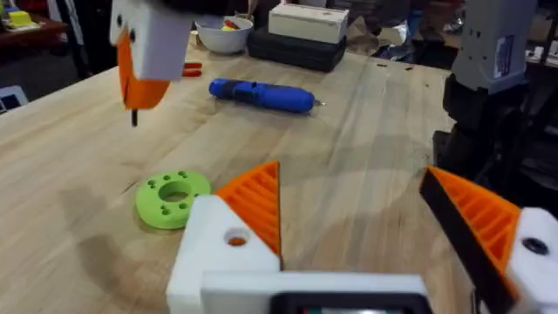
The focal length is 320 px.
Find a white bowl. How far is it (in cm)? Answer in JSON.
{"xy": [223, 42], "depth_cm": 80.7}
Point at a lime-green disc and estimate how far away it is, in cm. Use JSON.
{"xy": [167, 193], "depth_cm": 39.5}
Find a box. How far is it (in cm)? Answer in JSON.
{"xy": [302, 22], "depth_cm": 79.1}
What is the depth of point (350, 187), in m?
0.44
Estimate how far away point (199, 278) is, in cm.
11.5
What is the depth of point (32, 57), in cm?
315.8
